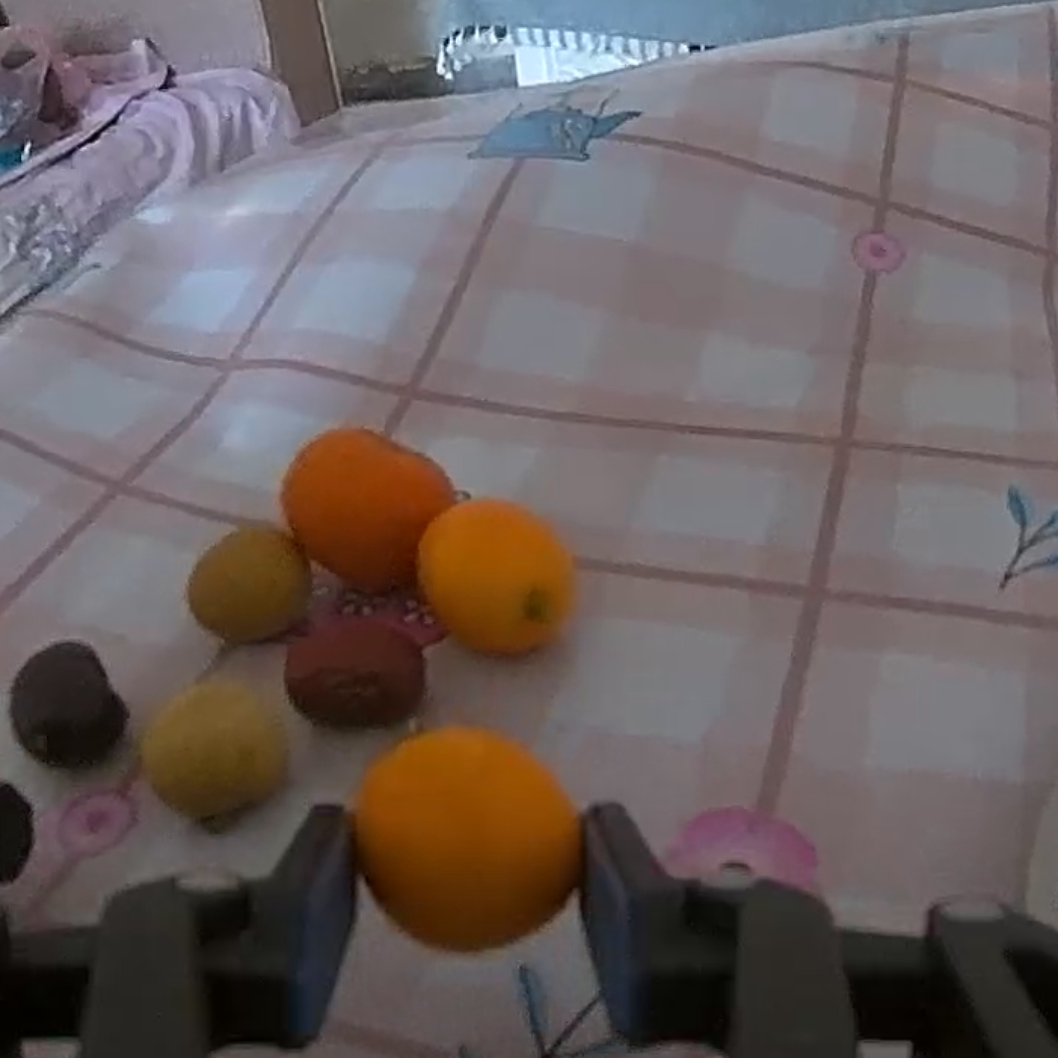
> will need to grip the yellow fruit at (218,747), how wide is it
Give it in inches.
1.1 in.
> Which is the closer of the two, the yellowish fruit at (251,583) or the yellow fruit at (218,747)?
The yellow fruit.
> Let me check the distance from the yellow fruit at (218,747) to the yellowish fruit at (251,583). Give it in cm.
5.0 cm.
